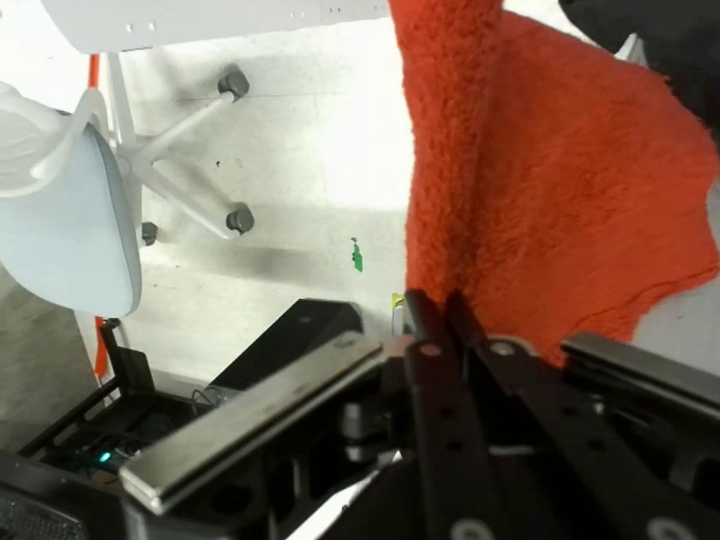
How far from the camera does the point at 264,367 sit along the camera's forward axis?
1240 mm

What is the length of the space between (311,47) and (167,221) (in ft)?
2.376

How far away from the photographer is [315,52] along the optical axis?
1247 millimetres

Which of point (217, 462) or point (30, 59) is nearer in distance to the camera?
point (217, 462)

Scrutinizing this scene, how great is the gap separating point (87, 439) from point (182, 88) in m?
1.193

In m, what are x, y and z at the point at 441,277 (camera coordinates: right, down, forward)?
(0.024, 0.002, 0.161)

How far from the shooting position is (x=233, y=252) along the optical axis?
5.244 ft

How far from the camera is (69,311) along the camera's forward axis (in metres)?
2.051

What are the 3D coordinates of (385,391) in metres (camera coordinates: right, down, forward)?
(0.005, 0.025, 0.116)

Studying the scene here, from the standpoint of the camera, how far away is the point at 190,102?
56.59 inches

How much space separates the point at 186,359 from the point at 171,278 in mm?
317

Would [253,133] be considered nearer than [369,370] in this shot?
No

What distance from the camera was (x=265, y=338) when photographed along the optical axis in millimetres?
1364

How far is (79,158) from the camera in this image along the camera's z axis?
107.5 cm

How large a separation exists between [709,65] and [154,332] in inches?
70.97

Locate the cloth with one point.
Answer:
(562, 172)

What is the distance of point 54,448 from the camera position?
5.811 feet

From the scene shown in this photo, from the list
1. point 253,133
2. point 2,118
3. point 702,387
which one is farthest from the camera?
point 253,133
